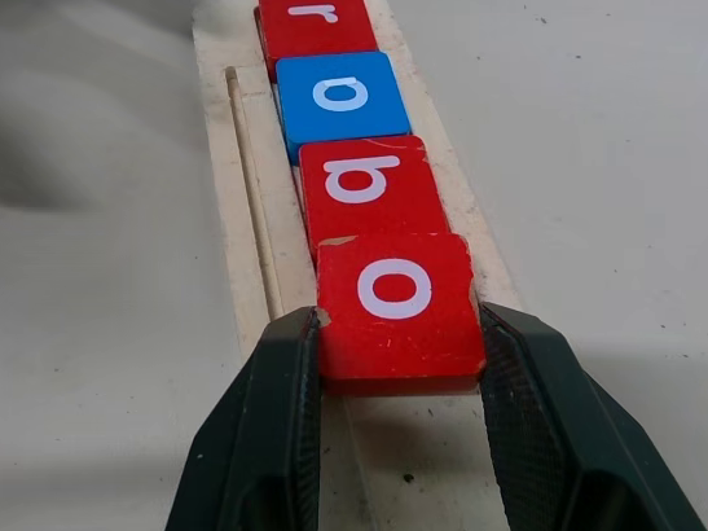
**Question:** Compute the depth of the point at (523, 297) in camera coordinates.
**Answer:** About 118 millimetres.

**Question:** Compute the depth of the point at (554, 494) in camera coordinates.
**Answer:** About 63 millimetres.

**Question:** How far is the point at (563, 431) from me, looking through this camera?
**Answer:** About 62 millimetres.

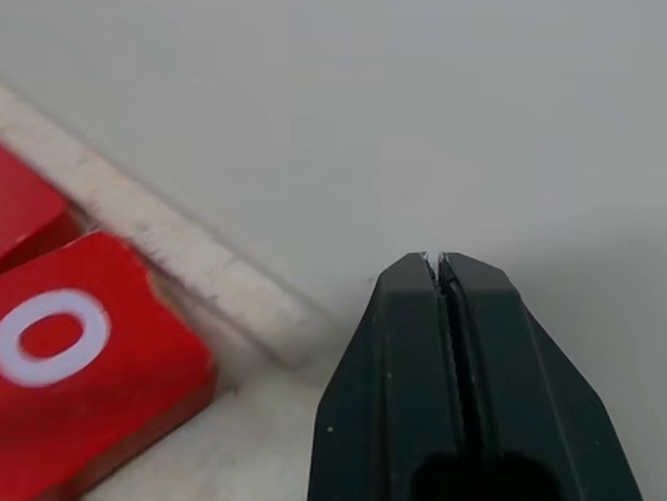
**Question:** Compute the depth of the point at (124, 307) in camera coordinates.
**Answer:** About 92 millimetres.

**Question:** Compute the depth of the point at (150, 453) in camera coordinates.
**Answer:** About 89 millimetres.

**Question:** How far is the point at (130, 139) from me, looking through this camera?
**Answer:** About 113 millimetres.

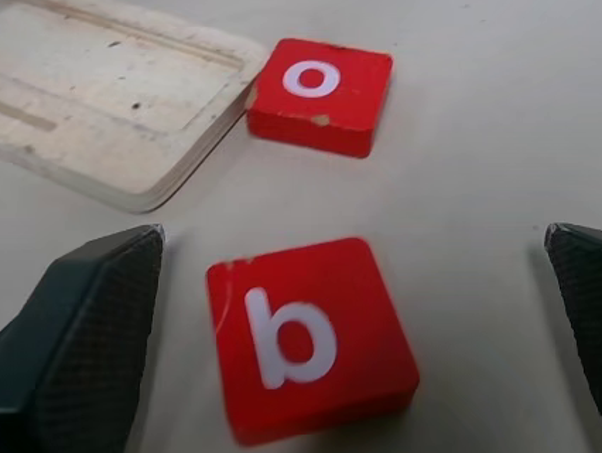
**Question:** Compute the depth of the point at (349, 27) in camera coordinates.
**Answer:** About 152 millimetres.

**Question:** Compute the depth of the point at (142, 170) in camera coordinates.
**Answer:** About 120 millimetres.

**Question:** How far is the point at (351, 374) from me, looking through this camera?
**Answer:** About 90 millimetres.

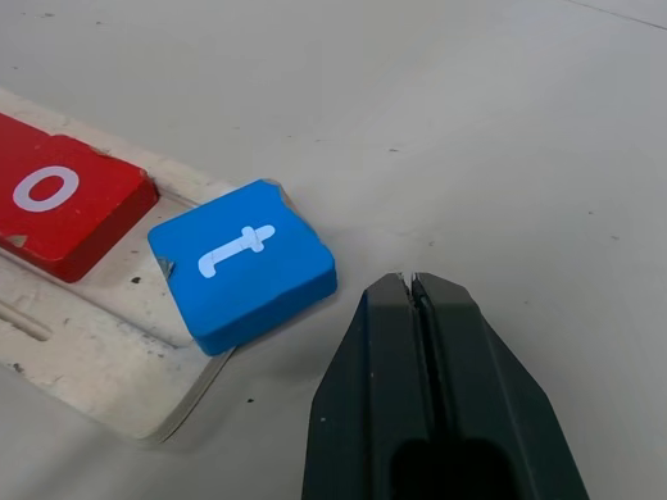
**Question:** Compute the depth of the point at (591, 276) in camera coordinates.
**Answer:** About 116 millimetres.

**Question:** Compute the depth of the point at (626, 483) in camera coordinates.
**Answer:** About 92 millimetres.

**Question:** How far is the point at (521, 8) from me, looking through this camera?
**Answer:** About 184 millimetres.

